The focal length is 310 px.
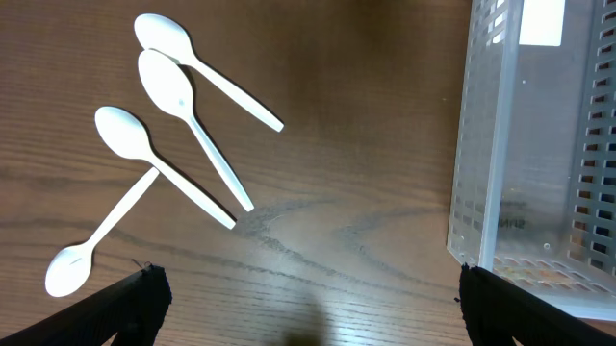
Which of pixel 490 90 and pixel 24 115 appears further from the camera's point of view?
pixel 24 115

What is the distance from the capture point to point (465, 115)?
0.271 m

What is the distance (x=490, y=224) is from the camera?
7.85 inches

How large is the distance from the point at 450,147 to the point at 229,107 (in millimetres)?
205

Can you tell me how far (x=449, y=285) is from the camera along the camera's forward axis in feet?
0.952

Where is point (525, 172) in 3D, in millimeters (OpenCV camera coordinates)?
(193, -1, 279)

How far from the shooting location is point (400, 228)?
288mm

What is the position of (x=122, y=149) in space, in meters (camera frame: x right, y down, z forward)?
(-0.175, -0.023, 0.290)

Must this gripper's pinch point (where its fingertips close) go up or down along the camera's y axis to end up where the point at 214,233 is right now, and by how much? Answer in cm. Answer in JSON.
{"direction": "down", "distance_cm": 2.2}

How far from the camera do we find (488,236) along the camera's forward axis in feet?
0.657

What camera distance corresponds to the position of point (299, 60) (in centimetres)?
28.2

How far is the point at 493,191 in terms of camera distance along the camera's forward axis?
7.78 inches

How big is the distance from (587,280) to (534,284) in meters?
0.052

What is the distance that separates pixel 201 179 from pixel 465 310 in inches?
9.86

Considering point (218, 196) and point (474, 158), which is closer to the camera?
point (474, 158)

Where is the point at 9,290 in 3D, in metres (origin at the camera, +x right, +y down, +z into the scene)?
(-0.296, 0.115, 0.305)

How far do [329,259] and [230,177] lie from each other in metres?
0.120

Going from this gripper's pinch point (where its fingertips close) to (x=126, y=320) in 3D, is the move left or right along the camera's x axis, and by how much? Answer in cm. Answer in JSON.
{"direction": "left", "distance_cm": 4.5}

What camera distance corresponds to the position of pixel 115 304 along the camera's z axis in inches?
2.83

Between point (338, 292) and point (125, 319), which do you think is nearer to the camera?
point (125, 319)

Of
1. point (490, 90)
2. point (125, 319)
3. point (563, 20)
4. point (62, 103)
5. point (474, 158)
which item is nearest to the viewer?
point (125, 319)

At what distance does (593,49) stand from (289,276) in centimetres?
33.4

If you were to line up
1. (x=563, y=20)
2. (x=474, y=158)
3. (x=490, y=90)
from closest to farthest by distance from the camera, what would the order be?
(x=490, y=90), (x=474, y=158), (x=563, y=20)

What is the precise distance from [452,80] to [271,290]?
0.255m

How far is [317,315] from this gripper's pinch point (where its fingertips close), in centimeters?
22.6

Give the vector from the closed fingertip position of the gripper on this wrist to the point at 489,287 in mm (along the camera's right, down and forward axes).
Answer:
(47, -4, -15)

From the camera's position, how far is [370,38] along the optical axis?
0.914 feet
